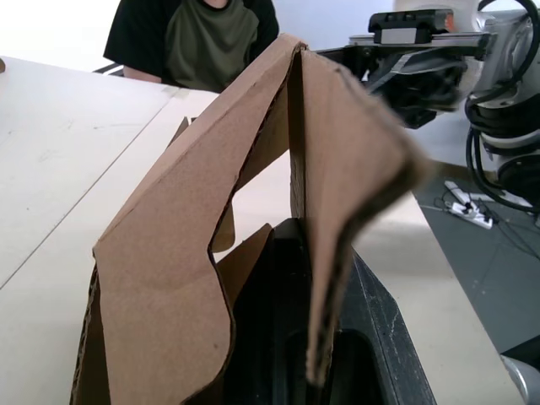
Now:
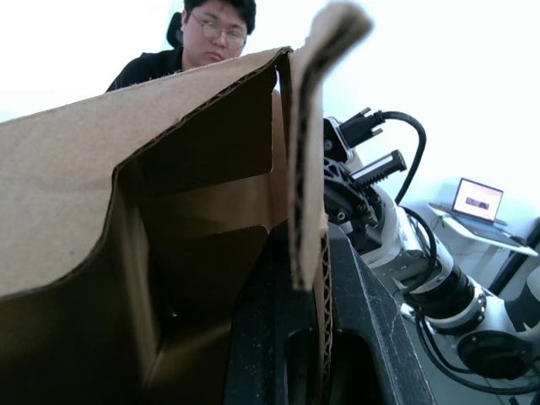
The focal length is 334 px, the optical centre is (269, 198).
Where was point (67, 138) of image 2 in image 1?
moved
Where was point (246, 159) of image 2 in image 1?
moved
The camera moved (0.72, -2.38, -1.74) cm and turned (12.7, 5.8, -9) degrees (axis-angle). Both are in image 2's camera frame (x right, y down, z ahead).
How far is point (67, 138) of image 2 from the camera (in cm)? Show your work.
In image 1: it moved, so can't triangulate
Depth by eye ~ 6.1 cm
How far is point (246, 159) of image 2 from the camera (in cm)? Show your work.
In image 1: it moved, so can't triangulate
Depth by eye ~ 12.0 cm
